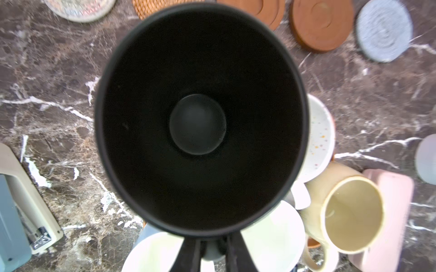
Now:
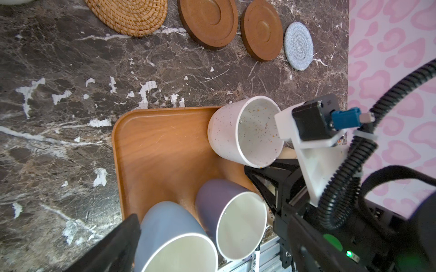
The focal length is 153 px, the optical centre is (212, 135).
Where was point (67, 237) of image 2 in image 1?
[102, 206]
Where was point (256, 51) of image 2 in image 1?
[309, 40]
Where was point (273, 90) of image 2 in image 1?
[332, 88]
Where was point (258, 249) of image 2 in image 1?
out of view
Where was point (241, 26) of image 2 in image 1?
[289, 13]
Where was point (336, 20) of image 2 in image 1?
out of view
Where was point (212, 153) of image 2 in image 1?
hidden
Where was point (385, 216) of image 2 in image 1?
moved
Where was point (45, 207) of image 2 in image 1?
[91, 176]
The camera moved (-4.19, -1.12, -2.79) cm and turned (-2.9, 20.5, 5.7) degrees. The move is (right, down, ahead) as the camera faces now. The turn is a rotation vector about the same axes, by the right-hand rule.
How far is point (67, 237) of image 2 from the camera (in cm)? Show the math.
Match in image 1: (102, 206)
Lens distortion: small, but non-square pixels can throw off triangulation
Depth ≈ 19.0 cm
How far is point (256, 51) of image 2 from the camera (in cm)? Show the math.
Match in image 1: (309, 40)
Lens distortion: small, but non-square pixels can throw off triangulation
Depth ≈ 30.4 cm
